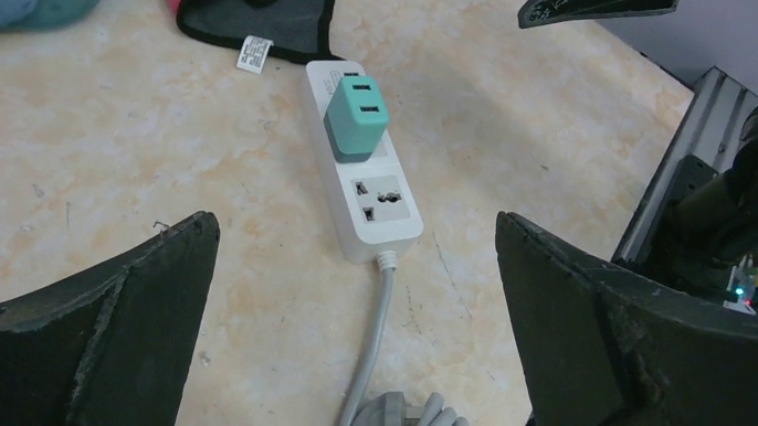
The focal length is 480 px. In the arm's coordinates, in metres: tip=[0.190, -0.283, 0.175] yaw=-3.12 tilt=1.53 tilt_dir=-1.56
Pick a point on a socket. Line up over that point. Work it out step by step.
Socket: at (371, 200)
Where the gripper would land: (282, 362)
Gap right in the image ≈ 0.046 m
Gap up in the image ≈ 0.098 m
Image right, in the arm's axes = (cos(yaw), sin(yaw)) = (cos(-3.12), sin(-3.12)) = (-1.000, -0.022)
Image up, in the arm's axes = (-sin(yaw), cos(yaw)) = (0.022, -1.000)
Move = gap right × image right + gap up × image up = 0.046 × (-1.000, -0.022) + 0.098 × (0.022, -1.000) = (-0.044, -0.099) m
Target = tip + move = (0.190, -0.283) + (-0.044, -0.099) = (0.146, -0.382) m
Distance to move = √((-0.044)² + (-0.099)²) = 0.108 m
Lined up to begin with (within 0.02 m)? 0.108 ≥ 0.02, so no
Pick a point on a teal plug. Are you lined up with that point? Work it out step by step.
Teal plug: at (358, 114)
Where the gripper would land: (282, 362)
Gap right in the image ≈ 0.024 m
Gap up in the image ≈ 0.128 m
Image right, in the arm's axes = (cos(yaw), sin(yaw)) = (cos(-3.12), sin(-3.12)) = (-1.000, -0.022)
Image up, in the arm's axes = (-sin(yaw), cos(yaw)) = (0.022, -1.000)
Move = gap right × image right + gap up × image up = 0.024 × (-1.000, -0.022) + 0.128 × (0.022, -1.000) = (-0.021, -0.129) m
Target = tip + move = (0.190, -0.283) + (-0.021, -0.129) = (0.169, -0.412) m
Distance to move = √((-0.021)² + (-0.129)²) = 0.131 m
Lined up (within 0.02 m)? 0.131 ≥ 0.02, so no
